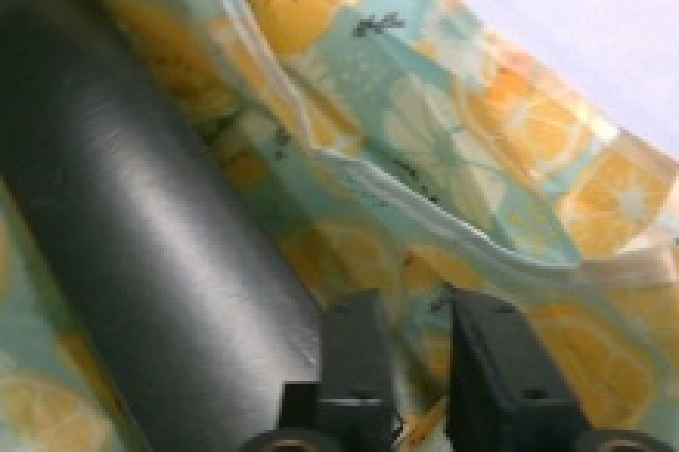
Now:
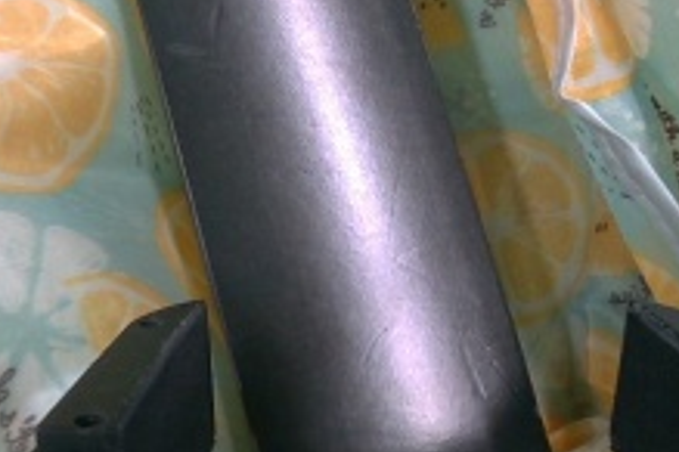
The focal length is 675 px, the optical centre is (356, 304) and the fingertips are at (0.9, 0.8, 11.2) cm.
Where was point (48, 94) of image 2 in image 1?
out of view
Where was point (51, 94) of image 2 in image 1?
out of view
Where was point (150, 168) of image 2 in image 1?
[45, 315]
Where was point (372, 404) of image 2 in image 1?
[231, 392]
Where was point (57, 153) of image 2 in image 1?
out of view
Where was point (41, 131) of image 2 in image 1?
out of view
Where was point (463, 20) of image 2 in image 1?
[262, 159]
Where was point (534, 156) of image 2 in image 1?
[341, 231]
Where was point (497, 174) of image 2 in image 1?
[318, 251]
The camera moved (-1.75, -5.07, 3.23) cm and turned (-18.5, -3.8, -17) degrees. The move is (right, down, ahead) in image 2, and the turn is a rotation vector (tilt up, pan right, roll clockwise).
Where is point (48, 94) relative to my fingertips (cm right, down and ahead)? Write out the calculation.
In image 1: out of view, so can't triangulate
Depth by eye ≈ 12.4 cm
Right of the camera = (x − centre x) × depth / focal length = (48 − 356) × 12.4 / 675 = -5.7 cm
Down from the camera = (y − centre y) × depth / focal length = (94 − 304) × 12.4 / 675 = -3.9 cm
Offset = (right, down, depth) − fingertips = (-5.7, -3.9, 12.4) − (0.9, 0.8, 11.2) = (-6.6, -4.7, 1.2) cm
Would the fingertips close on that exact spot? no
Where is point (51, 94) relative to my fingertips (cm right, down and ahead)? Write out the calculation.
In image 1: out of view, so can't triangulate
Depth by eye ≈ 12.5 cm
Right of the camera = (x − centre x) × depth / focal length = (51 − 356) × 12.5 / 675 = -5.6 cm
Down from the camera = (y − centre y) × depth / focal length = (94 − 304) × 12.5 / 675 = -3.9 cm
Offset = (right, down, depth) − fingertips = (-5.6, -3.9, 12.5) − (0.9, 0.8, 11.2) = (-6.5, -4.7, 1.3) cm
Would the fingertips close on that exact spot? no
